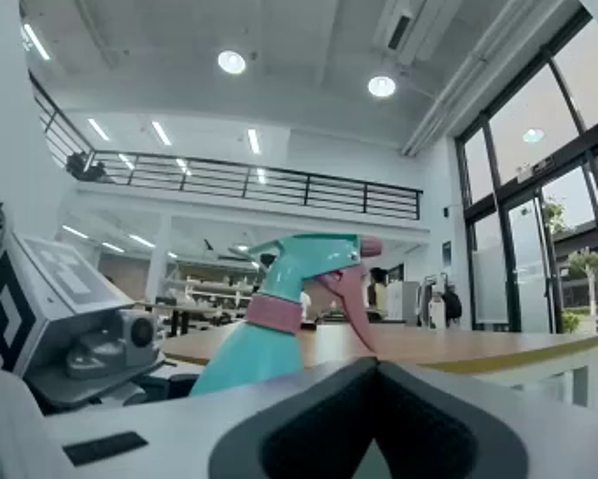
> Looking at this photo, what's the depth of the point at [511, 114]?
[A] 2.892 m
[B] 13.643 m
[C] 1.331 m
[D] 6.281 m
[A] 2.892 m
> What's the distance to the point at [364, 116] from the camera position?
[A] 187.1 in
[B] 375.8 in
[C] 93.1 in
[A] 187.1 in
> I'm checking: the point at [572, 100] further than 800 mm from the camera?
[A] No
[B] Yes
[B] Yes
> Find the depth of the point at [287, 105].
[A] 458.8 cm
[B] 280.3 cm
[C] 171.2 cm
[A] 458.8 cm
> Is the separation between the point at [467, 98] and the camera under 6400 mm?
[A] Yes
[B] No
[A] Yes
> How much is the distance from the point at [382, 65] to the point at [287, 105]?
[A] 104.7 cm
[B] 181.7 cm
[B] 181.7 cm
